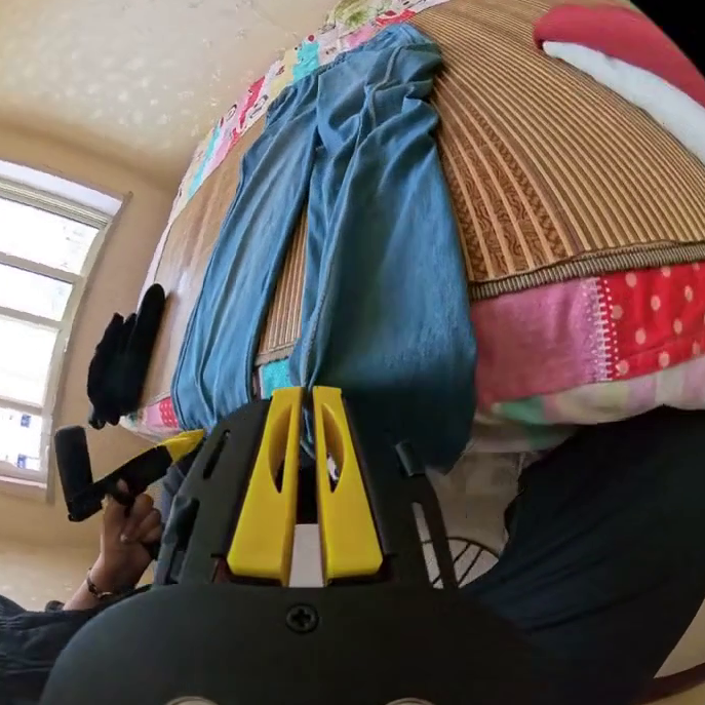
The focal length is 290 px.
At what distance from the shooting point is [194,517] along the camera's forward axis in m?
0.058

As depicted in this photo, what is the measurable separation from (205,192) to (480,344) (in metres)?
0.925

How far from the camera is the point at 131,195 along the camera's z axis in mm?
1279

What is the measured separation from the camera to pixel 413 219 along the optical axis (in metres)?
0.194

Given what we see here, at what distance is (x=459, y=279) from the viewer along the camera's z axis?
0.160 metres

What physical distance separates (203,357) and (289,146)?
37.2 cm

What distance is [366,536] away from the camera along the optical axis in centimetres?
6.0

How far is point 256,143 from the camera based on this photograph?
0.483 metres

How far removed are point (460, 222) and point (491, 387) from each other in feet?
0.365

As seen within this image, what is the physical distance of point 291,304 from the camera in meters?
0.276

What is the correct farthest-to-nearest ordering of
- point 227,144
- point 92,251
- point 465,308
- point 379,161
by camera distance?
point 92,251
point 227,144
point 379,161
point 465,308

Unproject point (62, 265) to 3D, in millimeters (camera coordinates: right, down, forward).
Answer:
(-1571, -583, 1051)

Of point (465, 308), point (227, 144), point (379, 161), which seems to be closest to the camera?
point (465, 308)

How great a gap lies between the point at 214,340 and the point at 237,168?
501 millimetres

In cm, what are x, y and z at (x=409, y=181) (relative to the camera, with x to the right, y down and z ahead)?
(4.9, -13.5, 20.9)

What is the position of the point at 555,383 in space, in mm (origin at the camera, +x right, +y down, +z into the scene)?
(120, 13, 148)

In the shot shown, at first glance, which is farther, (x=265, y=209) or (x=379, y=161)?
(x=265, y=209)

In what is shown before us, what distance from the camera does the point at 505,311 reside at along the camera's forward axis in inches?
6.11

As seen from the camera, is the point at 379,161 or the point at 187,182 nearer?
the point at 379,161

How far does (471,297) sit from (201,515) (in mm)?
171

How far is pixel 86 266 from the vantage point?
1131 millimetres

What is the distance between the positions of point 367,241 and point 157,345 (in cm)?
65.2

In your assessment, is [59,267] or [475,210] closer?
[475,210]
